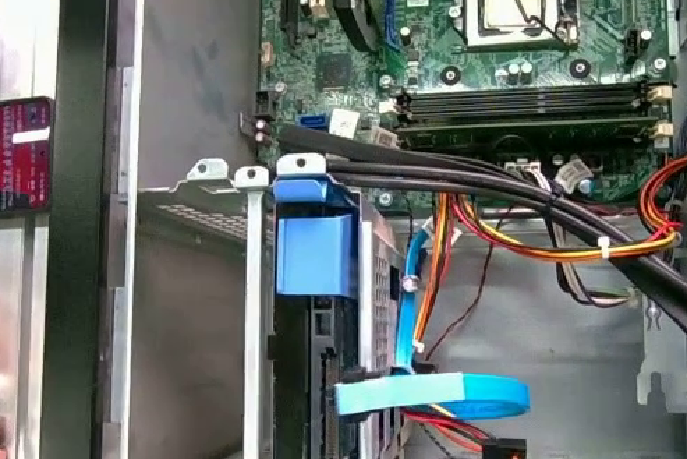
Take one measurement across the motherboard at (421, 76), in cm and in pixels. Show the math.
True span ≈ 24.3 cm
Edges: (261, 76), (670, 76)
Apparent span = 670 − 261 = 409 px
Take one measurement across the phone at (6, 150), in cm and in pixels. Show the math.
True span ≈ 7.7 cm
Edges: (6, 102), (6, 215)
Apparent span = 215 − 102 = 113 px
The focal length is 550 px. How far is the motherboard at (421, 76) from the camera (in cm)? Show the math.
Distance from the camera = focal length × true span ÷ apparent span = 550 × 24.3 ÷ 409 = 32.7 cm
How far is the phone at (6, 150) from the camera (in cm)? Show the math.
Distance from the camera = focal length × true span ÷ apparent span = 550 × 7.7 ÷ 113 = 37.5 cm
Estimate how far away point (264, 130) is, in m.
0.331
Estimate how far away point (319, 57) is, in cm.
33.8
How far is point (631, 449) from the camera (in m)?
0.314
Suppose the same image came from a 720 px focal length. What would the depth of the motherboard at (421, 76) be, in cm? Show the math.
Distance from the camera = focal length × true span ÷ apparent span = 720 × 24.3 ÷ 409 = 42.8 cm
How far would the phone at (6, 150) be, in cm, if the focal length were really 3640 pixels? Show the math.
Distance from the camera = focal length × true span ÷ apparent span = 3640 × 7.7 ÷ 113 = 248.0 cm
